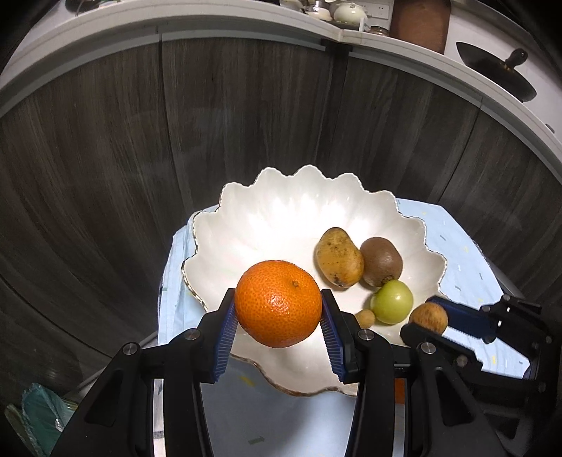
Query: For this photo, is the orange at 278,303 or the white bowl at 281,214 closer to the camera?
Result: orange
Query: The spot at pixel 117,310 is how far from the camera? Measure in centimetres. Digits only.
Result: 37.0
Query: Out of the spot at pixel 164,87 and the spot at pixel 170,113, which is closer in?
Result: spot at pixel 164,87
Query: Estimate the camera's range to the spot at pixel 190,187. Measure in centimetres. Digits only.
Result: 37.4
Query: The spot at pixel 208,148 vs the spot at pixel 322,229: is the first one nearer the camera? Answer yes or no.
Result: no
